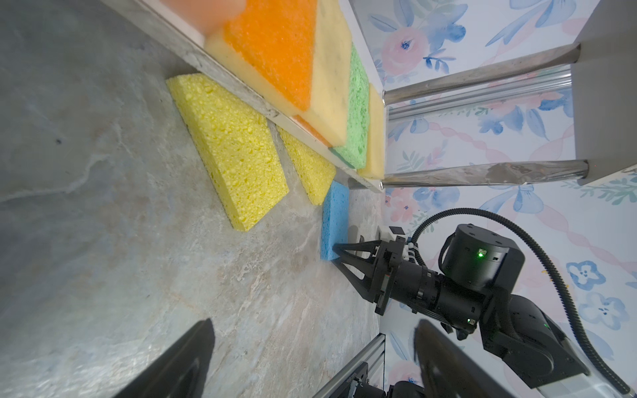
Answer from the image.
the spot at pixel 177,332 distance to camera: 16.4 centimetres
camera depth of the spot at pixel 234,19: 10.3 centimetres
estimated 3D distance, the spot at pixel 201,290 to the spot at pixel 394,66: 74.1 centimetres
distant one of the spot at pixel 394,66, the spot at pixel 325,199: The spot at pixel 394,66
